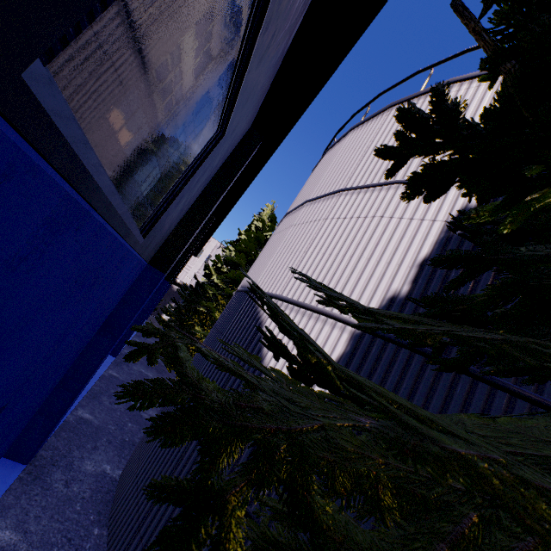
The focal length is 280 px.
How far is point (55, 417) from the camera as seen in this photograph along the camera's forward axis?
6.23m

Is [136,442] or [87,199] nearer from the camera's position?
[87,199]

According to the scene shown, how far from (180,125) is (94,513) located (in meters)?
7.90

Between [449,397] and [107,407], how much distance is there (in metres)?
11.3

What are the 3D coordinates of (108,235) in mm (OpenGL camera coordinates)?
(-1789, 428, -2943)

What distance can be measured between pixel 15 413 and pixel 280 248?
20.0 ft

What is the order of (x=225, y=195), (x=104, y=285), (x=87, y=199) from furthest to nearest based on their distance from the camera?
(x=225, y=195), (x=104, y=285), (x=87, y=199)

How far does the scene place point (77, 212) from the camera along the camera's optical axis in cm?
201

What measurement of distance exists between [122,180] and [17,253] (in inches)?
52.3

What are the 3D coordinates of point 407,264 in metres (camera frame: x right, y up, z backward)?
(2.18, 0.18, -4.54)

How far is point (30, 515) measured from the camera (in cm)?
516

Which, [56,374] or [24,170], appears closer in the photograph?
[24,170]

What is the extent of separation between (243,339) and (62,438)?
19.6 feet

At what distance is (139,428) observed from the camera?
10.1 metres

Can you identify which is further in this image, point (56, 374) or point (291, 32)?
point (56, 374)

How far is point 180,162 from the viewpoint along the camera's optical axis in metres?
4.22

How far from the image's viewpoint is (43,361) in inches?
152

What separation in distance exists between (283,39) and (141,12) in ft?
13.3

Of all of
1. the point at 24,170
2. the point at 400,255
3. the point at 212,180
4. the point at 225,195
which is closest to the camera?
the point at 24,170

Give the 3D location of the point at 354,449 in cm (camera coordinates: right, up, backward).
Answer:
(32, -72, -113)

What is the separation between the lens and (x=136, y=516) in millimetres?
5258

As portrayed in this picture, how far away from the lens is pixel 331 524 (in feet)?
2.70

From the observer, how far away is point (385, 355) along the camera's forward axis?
3.99 meters
